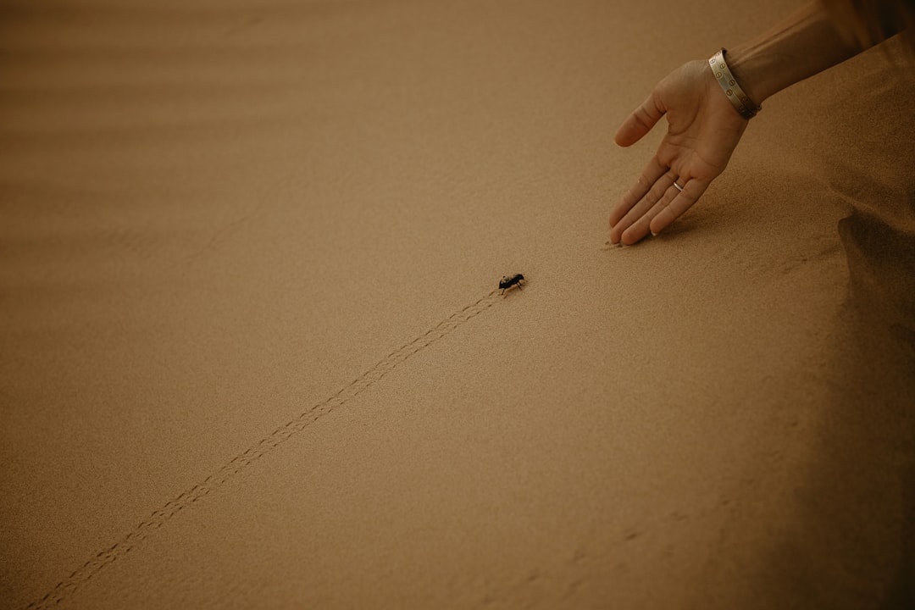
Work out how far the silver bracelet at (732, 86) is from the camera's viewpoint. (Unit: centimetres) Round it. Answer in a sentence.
Relative to the camera, the silver bracelet at (732, 86) sits at a depth of 52 centimetres.

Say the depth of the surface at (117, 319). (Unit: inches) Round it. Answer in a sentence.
The surface at (117, 319) appears at a camera distance of 30 inches.

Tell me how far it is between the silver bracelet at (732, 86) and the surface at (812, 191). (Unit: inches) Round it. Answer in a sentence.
The vector from the silver bracelet at (732, 86) to the surface at (812, 191) has a length of 5 inches.

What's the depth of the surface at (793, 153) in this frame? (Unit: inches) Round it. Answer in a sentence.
In this image, the depth of the surface at (793, 153) is roughly 25 inches.

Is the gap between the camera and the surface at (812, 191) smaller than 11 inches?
No.

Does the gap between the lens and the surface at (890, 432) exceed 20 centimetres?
Yes.

